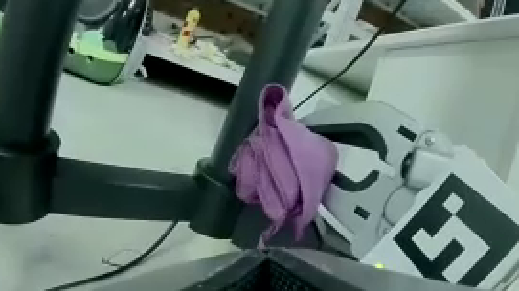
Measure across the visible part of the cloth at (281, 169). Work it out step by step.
True span ≈ 7.8 cm
Edges: (237, 152), (327, 188)
Span in pixels = √((327 − 237)² + (188 − 152)²) = 97 px
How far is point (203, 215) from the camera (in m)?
0.27
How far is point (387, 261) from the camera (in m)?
0.14
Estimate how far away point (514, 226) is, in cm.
10.2
